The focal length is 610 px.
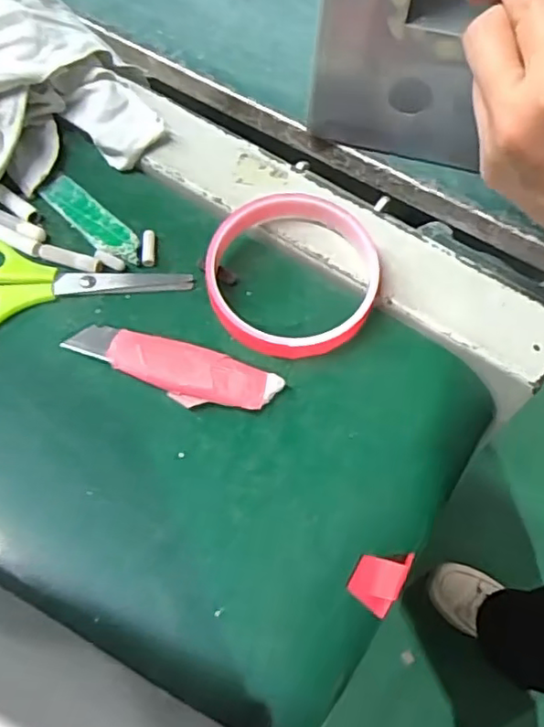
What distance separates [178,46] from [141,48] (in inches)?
1.01

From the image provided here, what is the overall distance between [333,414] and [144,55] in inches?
11.68

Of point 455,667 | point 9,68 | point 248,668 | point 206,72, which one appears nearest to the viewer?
point 248,668

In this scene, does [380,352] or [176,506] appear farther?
[380,352]

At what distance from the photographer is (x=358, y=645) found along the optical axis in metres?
0.259

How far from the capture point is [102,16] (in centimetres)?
42.9

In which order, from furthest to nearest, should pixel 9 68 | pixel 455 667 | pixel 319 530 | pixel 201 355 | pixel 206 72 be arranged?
1. pixel 455 667
2. pixel 206 72
3. pixel 9 68
4. pixel 201 355
5. pixel 319 530

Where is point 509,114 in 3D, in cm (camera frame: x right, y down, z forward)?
(8.3, -8.7, 20.6)

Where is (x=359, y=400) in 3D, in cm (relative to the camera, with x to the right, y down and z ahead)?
(4.1, 1.7, 28.4)

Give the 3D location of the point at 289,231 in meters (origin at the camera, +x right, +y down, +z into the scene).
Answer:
(0.009, -0.070, 0.322)

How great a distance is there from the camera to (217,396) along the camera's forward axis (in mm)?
277

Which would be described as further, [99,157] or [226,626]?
[99,157]

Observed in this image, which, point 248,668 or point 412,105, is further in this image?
point 412,105

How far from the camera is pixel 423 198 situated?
36.8cm

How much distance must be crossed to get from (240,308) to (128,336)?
0.057 m

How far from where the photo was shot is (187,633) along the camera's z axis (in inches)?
9.31

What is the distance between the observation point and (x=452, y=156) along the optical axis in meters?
0.363

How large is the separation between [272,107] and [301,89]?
0.080ft

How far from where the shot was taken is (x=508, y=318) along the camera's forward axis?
30.2cm

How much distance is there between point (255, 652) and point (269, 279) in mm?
176

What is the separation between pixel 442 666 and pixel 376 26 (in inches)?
36.12

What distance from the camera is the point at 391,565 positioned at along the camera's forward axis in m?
0.259

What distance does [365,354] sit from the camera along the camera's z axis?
0.294 m
